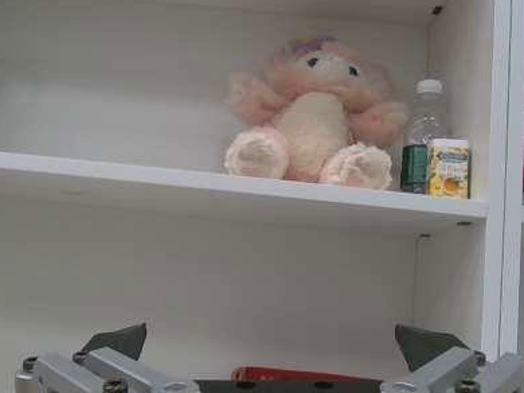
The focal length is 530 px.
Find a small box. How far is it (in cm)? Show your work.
Pixel: (448, 172)
Opposite edges: (427, 166), (469, 169)
Apparent span = √((469 - 427)² + (169 - 166)²) = 42 px
Real span ≈ 4.7 cm
Distance from the camera = focal length · real span / apparent span = 530 · 4.7 / 42 = 59.3 cm
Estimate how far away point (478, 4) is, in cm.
64.4
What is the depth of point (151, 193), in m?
0.626
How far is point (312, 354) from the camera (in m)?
0.773
